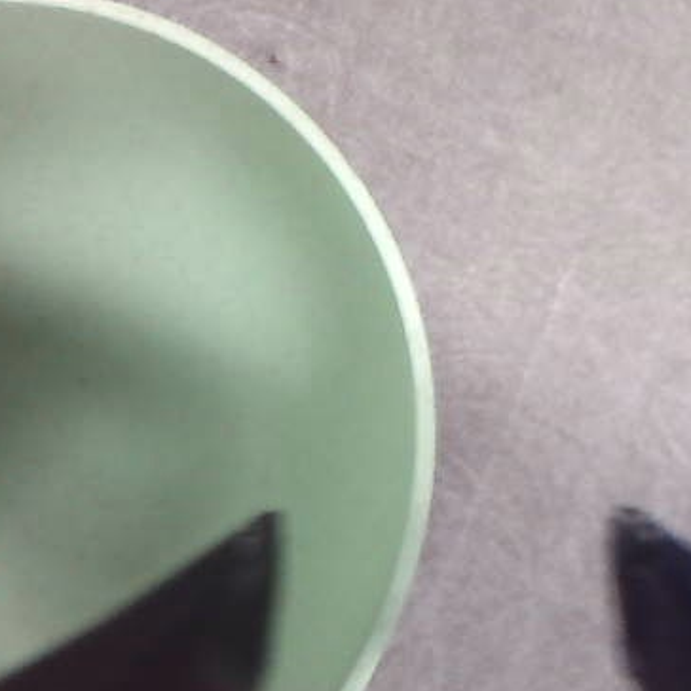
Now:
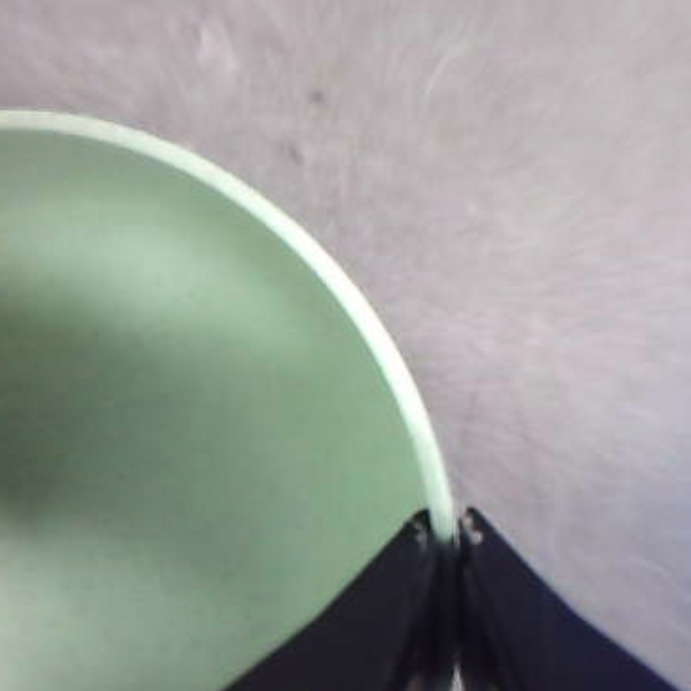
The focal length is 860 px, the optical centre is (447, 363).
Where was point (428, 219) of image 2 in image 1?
[435, 148]
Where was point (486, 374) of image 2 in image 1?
[500, 342]
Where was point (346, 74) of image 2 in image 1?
out of view
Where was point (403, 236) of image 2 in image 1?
[403, 167]
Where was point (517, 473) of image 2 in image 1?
[533, 467]
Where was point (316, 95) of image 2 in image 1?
out of view
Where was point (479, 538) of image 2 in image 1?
on the gripper
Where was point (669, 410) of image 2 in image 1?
out of view
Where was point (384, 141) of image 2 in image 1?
[385, 51]
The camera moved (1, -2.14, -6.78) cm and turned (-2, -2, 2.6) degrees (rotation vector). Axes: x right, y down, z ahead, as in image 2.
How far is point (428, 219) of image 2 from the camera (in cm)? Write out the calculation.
In image 1: (435, 148)
Lens distortion: small
Without the rotation = (435, 148) rotated by (2, 2, -2.6) degrees = (455, 116)
Disparity in y = 116 - 219 = -103 px
Pixels from centre = 116 - 363 = -247 px
Depth = (focal length * move down - pixels from centre * move ahead) / disparity = (860 * (-2.14) - (-247) * (-6.78)) / (-103) = (-1840.4 - 1674.66) / (-103) = -3515.06 / (-103) = 34.1 cm
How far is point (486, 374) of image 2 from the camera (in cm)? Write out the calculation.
In image 1: (500, 342)
Lens distortion: small
Without the rotation = (500, 342) rotated by (2, 2, -2.6) degrees = (529, 309)
Disparity in y = 309 - 374 = -65 px
Pixels from centre = 309 - 363 = -54 px
Depth = (focal length * move down - pixels from centre * move ahead) / disparity = (860 * (-2.14) - (-54) * (-6.78)) / (-65) = (-1840.4 - 366.12) / (-65) = -2206.52 / (-65) = 33.9 cm
